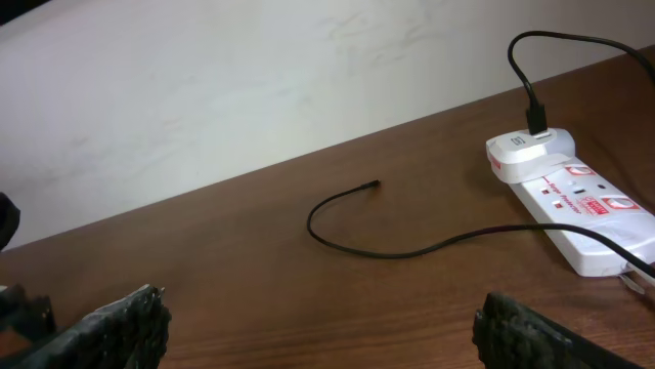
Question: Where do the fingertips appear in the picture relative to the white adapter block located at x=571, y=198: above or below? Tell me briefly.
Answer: In the picture, the fingertips are below the white adapter block located at x=571, y=198.

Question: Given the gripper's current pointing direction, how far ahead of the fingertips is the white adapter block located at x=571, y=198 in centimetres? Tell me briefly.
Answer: 18.3 centimeters.

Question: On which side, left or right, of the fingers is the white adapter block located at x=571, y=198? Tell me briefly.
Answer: Looks like right.

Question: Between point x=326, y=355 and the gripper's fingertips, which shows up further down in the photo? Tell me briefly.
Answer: In the photo, point x=326, y=355 appears further down.

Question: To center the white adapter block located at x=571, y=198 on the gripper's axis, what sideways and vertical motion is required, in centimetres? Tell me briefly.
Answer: Move 21.2 centimeters right and 5.8 centimeters down.

